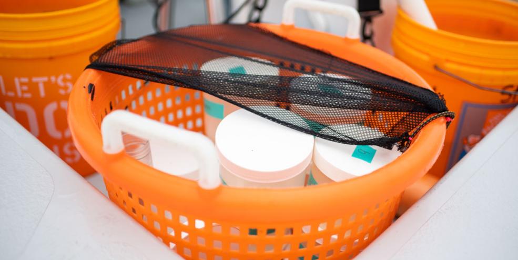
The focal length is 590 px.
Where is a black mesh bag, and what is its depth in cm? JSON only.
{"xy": [279, 82], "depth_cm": 89.1}
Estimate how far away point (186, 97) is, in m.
1.112
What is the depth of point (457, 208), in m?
0.723
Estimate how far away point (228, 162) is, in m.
0.774
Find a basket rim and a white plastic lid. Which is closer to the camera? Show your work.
Basket rim: pixel (257, 198), depth ≈ 62.4 cm
White plastic lid: pixel (262, 147), depth ≈ 79.2 cm
Compare the depths: 62.4 < 79.2
Closer: basket rim
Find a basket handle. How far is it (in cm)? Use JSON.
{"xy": [162, 136], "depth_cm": 61.0}
